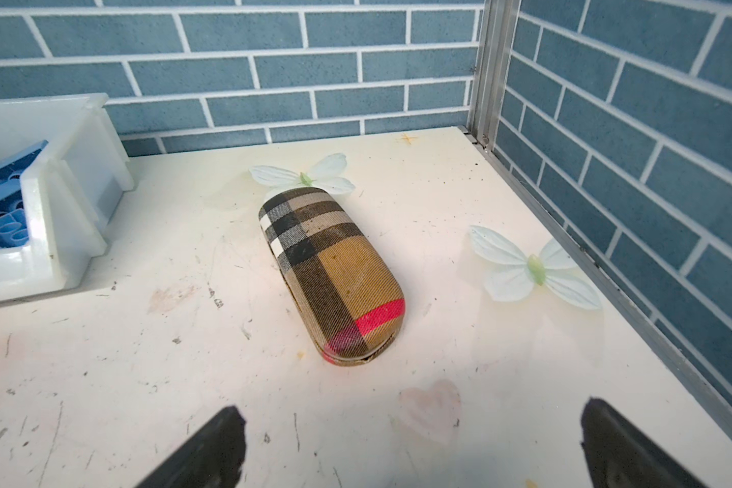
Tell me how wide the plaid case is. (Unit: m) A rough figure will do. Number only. 0.06
